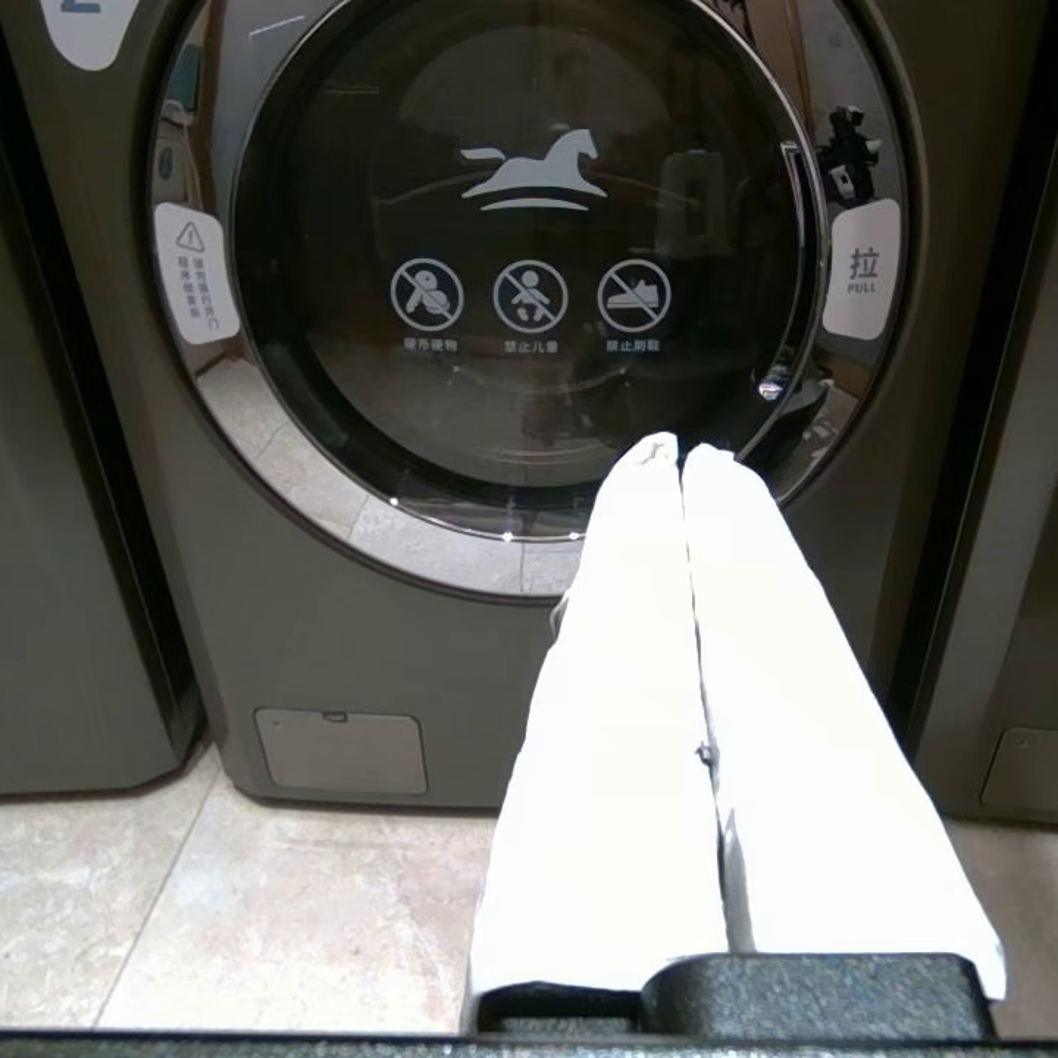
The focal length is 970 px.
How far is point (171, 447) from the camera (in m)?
0.752
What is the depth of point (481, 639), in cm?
84.8
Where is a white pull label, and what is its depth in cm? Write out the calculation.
Pixel: (188, 237)
Edges: (182, 205), (208, 341)
Size in pixels = √((208 - 182)² + (341 - 205)²) = 138 px
Real size ≈ 9.3 cm
Depth = focal length × real size / size in pixels = 970 × 9.3 / 138 = 65.4 cm
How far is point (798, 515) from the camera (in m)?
0.782
